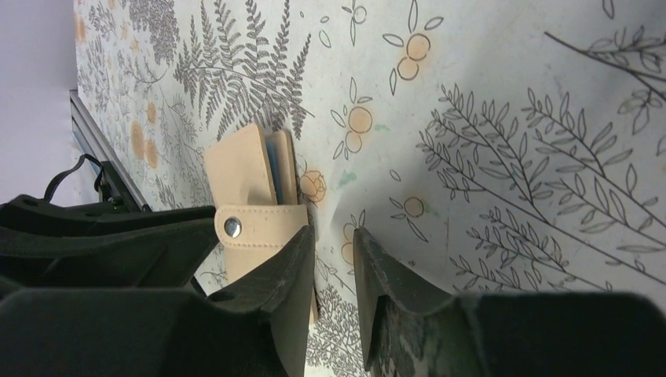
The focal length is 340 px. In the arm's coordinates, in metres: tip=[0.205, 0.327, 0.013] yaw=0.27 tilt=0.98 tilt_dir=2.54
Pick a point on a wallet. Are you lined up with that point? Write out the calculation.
Wallet: at (248, 161)
Where the gripper would land if lowered straight down: (350, 228)
Error right in the image: about -0.054 m
Error up in the image: about 0.029 m
Image right, in the arm's axes = (cos(yaw), sin(yaw)) = (cos(0.27), sin(0.27)) = (0.964, 0.267)
Image up, in the arm's axes = (-sin(yaw), cos(yaw)) = (-0.267, 0.964)
Move = error right * image right + error up * image up = -0.054 * (0.964, 0.267) + 0.029 * (-0.267, 0.964) = (-0.060, 0.014) m
Target = tip + move = (0.205, 0.327) + (-0.060, 0.014) = (0.145, 0.341) m
Distance to move = sqrt((-0.060)^2 + 0.014^2) = 0.062 m
Lined up (within 0.02 m)? 0.062 >= 0.02, so no
